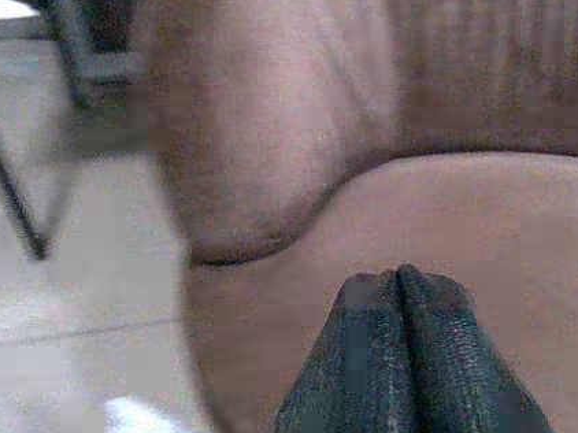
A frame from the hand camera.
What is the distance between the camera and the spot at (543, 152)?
About 29.5 inches.
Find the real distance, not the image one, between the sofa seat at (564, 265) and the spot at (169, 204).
About 15.9 inches.
